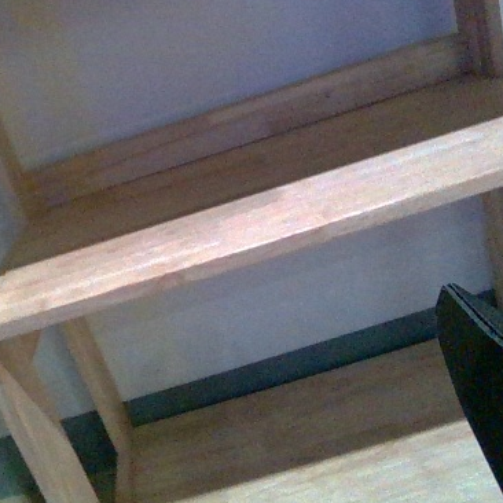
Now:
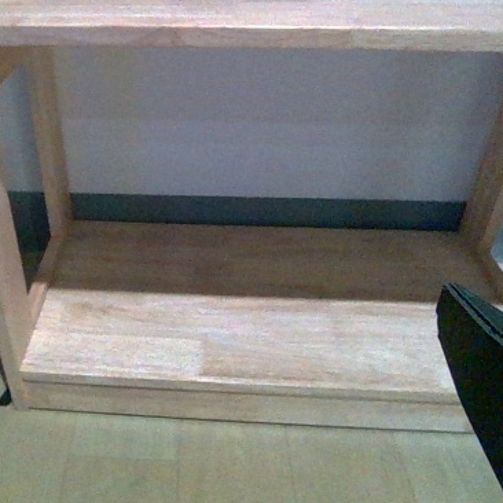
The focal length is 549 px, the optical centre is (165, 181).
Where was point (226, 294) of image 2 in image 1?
[303, 463]
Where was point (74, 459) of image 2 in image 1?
out of view
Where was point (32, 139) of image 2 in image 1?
[73, 365]
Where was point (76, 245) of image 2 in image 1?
[144, 455]
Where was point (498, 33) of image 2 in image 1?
[444, 188]
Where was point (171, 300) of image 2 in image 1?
[252, 487]
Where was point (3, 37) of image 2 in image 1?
[35, 323]
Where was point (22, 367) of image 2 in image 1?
out of view
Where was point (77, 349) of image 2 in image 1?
out of view
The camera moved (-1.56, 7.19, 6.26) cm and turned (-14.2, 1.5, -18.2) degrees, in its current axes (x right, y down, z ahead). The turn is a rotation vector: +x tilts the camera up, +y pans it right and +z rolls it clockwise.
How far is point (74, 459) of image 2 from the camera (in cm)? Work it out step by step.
Same point in image 1: out of view, so can't triangulate
Depth ≈ 62.0 cm
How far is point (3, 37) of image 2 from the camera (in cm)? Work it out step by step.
Same point in image 1: (35, 323)
Lens distortion: small
Without the rotation = (35, 323) rotated by (14.2, -1.5, 18.2) degrees = (7, 138)
Parallax in y = 138 − 37 = 101 px
Pixels from centre = 138 − 181 = -43 px
Depth = (focal length × move down − pixels from centre × move ahead) / parallax = (549 × 7.19 − (-43) × 6.26) / 101 = (3947.31 − (-269.18)) / 101 = 4216.49 / 101 = 41.7 cm
